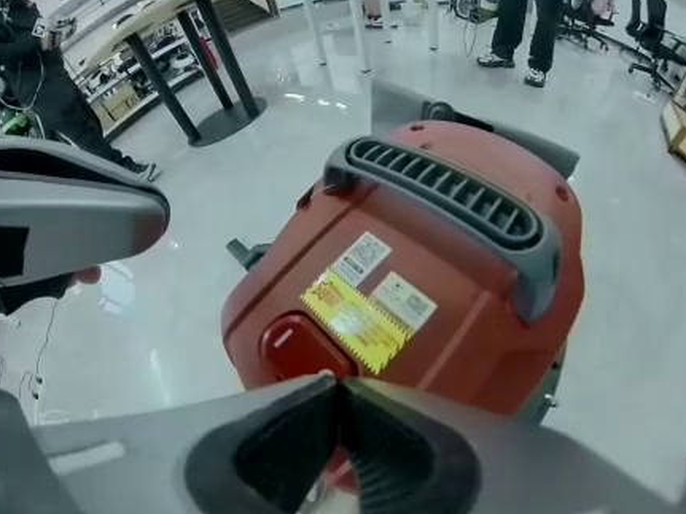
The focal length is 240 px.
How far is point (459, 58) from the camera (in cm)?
132.7
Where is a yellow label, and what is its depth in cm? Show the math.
Location: (350, 317)
Opposite edges: (314, 281), (393, 355)
Apparent span = √((393 - 314)² + (355 - 281)²) = 108 px
Real span ≈ 5.8 cm
Distance from the camera = focal length × real span / apparent span = 240 × 5.8 / 108 = 12.9 cm
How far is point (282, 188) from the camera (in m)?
0.86
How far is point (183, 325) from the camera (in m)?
0.63
